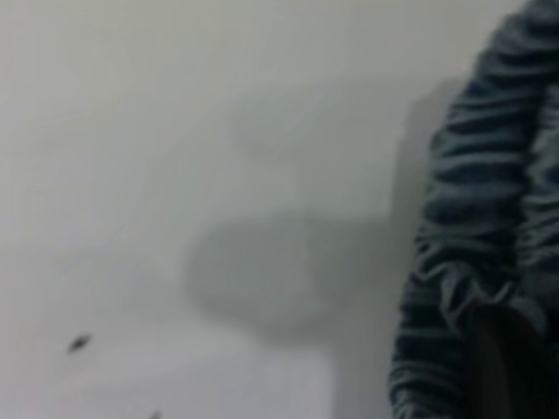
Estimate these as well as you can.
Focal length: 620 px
In this image, the depth of the spot at pixel column 259, row 196 is roughly 0.178 meters.
The spot at pixel column 163, row 123 sits 0.185 meters from the camera.
The spot at pixel column 163, row 330 appears at a camera distance of 0.167 meters.
